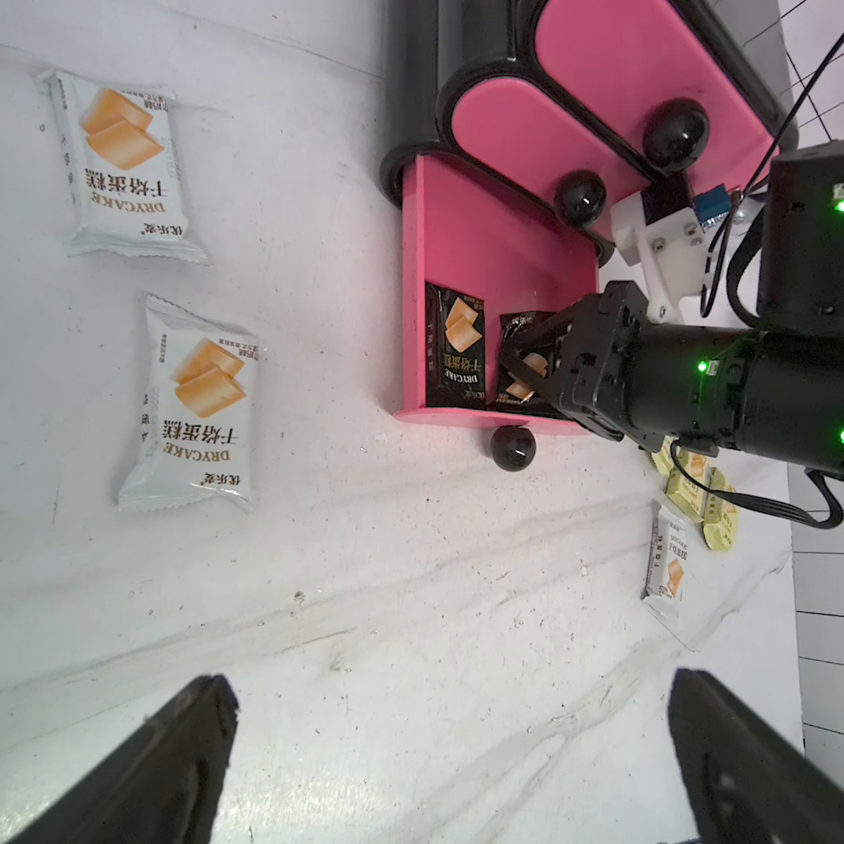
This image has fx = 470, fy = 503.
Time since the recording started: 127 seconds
Sideways distance, fingertips to the black cookie packet at (518, 344)? [centimeters]
Answer:
right: 5.3 cm
The pink drawer at (471, 243): how far above or below the gripper axis, as the wrist camera sees it? [centimeters]
Answer:
up: 4.7 cm
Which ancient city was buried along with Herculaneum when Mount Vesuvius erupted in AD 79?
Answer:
Pompeii was buried by the eruption along with Herculaneum.
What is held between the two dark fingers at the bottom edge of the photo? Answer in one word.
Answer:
Nothing
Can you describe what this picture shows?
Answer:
A black robot arm reaches into an open pink drawer holding black snack packets, with white snack packets lying on the marbled surface around it.
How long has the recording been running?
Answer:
127 seconds
